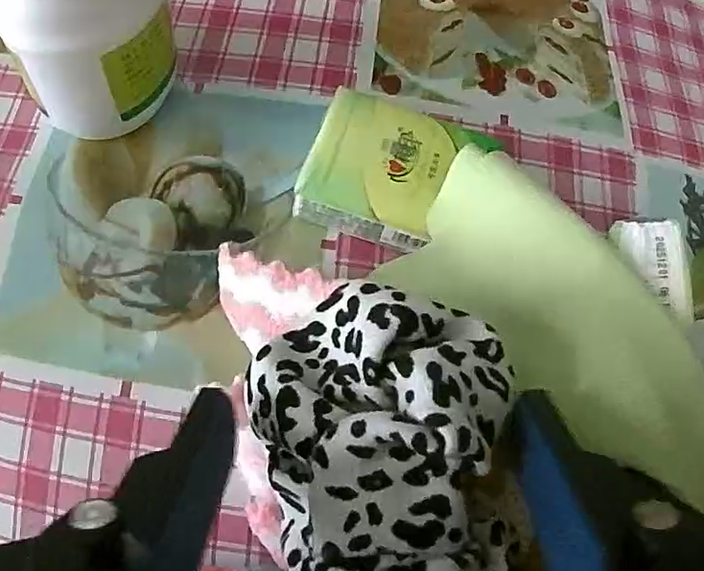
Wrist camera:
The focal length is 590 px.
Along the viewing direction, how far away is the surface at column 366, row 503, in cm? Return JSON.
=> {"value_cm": 10.2}
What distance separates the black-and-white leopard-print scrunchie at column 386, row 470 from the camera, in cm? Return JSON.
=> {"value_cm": 10.5}
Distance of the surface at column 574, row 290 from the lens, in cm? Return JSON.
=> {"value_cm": 14.3}
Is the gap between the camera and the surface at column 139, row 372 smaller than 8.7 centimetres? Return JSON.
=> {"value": false}
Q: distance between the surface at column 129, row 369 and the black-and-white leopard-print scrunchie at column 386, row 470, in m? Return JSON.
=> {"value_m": 0.108}
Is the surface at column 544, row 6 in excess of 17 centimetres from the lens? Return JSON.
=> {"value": true}
